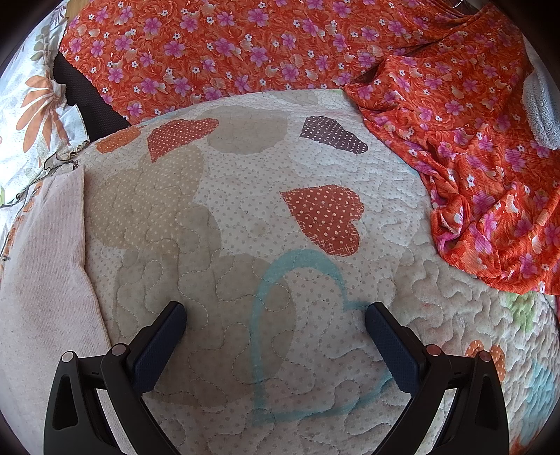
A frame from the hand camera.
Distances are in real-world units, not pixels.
the point at 287,69 → the point at 306,343 length - 37.9 centimeters
the point at 322,187 camera distance - 15.7 centimeters
camera distance difference the point at 358,198 vs the point at 253,399 - 7.1 centimeters
camera proximity the point at 384,93 vs the point at 306,343 - The point at 306,343
the point at 125,252 depth - 11.9 centimeters
camera-to-point at 287,69 distance - 27.3 centimeters
